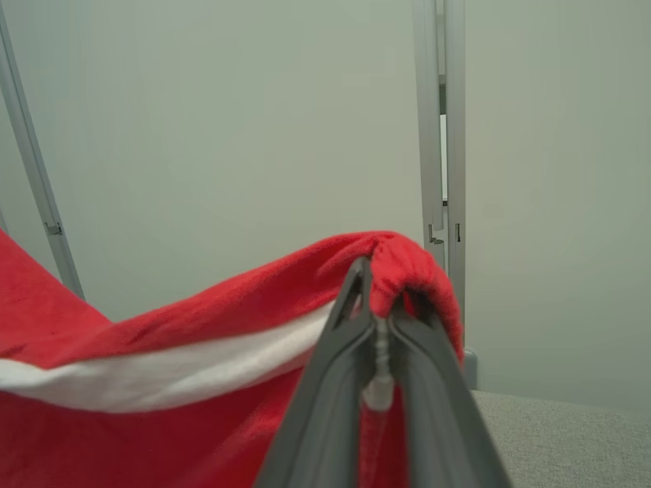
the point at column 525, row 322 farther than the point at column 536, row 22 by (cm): 15.1
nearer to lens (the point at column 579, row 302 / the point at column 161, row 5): point at column 579, row 302
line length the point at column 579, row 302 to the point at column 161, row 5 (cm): 87.3
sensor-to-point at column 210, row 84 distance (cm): 73.8
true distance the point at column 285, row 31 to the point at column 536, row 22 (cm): 38.0
